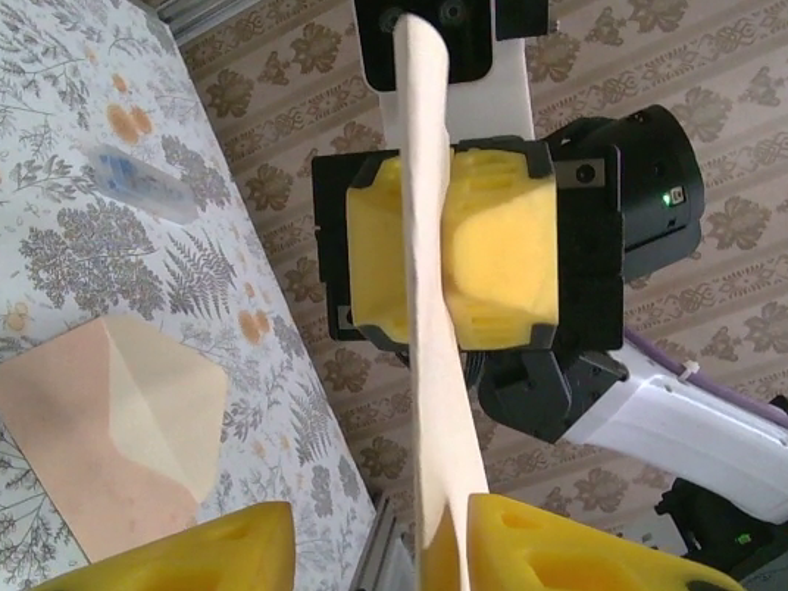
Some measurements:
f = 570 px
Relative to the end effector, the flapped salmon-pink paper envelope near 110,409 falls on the left.
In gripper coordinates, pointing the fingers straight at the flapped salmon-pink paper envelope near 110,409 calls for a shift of 17.7 cm to the left and 15.7 cm down.
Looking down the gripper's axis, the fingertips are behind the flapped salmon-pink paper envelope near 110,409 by 25.4 cm.
